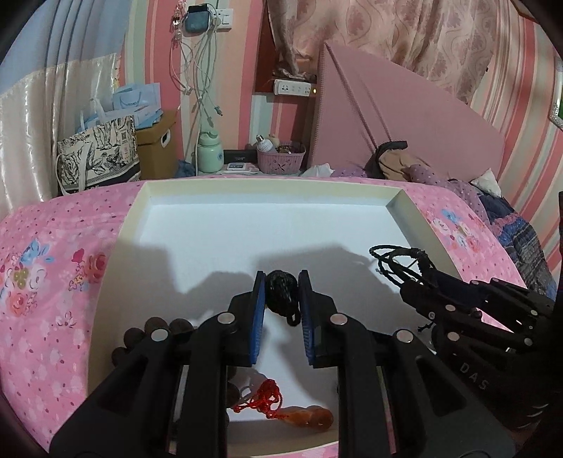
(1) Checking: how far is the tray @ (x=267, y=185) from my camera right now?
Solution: Maybe 0.238 m.
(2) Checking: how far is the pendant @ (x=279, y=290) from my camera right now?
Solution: Maybe 0.105 m.
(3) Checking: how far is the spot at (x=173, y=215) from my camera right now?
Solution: Maybe 0.218 m.
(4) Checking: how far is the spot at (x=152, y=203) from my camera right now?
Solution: Maybe 0.219 m.
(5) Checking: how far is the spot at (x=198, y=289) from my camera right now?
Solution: Maybe 0.165 m.
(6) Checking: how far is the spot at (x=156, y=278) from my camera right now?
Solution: Maybe 0.164 m.
